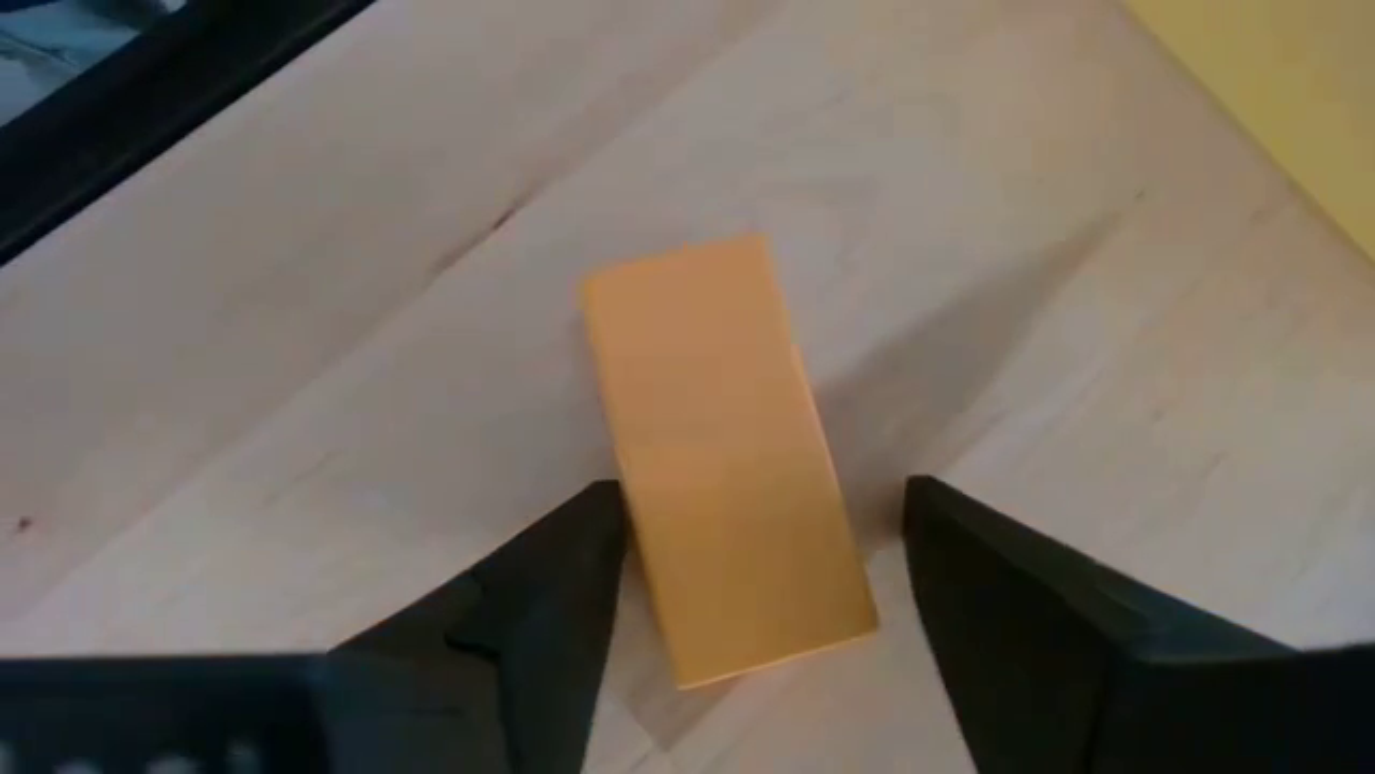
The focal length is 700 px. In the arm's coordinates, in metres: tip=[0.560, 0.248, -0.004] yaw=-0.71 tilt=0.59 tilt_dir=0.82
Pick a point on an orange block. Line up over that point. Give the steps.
Orange block: at (722, 450)
Where the gripper would land: (766, 506)
Offset right in the image ≈ -0.008 m
Offset up in the image ≈ 0.006 m
Image right, in the arm's axes = (cos(yaw), sin(yaw)) = (cos(-0.71), sin(-0.71)) = (0.758, -0.652)
Image up, in the arm's axes = (-sin(yaw), cos(yaw)) = (0.652, 0.758)
Move = offset right · image right + offset up · image up = -0.008 · (0.758, -0.652) + 0.006 · (0.652, 0.758) = (-0.002, 0.010) m
New position = tip + move = (0.560, 0.248) + (-0.002, 0.010) = (0.558, 0.258) m
Length of the move = √((-0.002)² + 0.010²) = 0.010 m
Lined up already (within 0.02 m)? 0.010 < 0.02, so yes
